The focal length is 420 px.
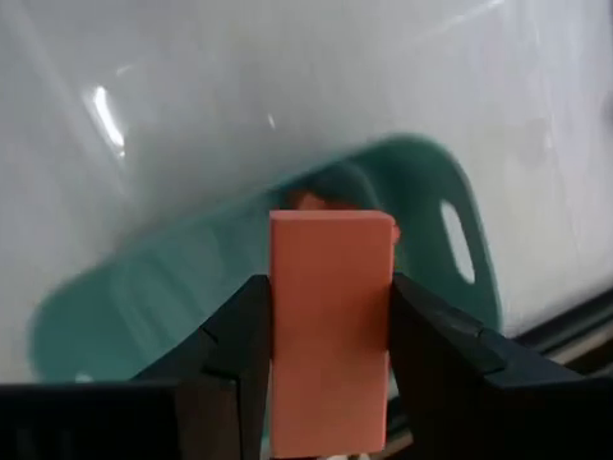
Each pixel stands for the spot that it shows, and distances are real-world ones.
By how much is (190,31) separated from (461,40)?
0.159 m

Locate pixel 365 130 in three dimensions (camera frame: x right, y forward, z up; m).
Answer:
(0.035, 0.249, 0.059)

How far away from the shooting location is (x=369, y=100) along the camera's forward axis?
24.6 centimetres

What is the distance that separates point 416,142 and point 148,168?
0.505 feet

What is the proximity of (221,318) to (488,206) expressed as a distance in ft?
0.811

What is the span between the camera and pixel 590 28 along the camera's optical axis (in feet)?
0.889

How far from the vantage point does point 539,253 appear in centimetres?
30.1

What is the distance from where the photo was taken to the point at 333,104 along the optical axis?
0.793 feet

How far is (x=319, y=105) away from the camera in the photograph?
240 millimetres

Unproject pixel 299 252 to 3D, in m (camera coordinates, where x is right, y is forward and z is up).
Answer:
(-0.002, 0.093, -0.005)

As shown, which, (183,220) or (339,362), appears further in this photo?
(183,220)

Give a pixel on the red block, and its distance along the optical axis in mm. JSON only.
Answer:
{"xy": [330, 325], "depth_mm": 96}

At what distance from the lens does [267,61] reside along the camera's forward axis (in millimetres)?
229

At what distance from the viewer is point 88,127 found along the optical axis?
21.2 centimetres

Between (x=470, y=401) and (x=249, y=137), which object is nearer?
(x=470, y=401)

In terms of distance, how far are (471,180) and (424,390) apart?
0.721 feet

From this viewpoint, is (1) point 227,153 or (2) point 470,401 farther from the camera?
(1) point 227,153

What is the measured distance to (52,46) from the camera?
0.658 ft
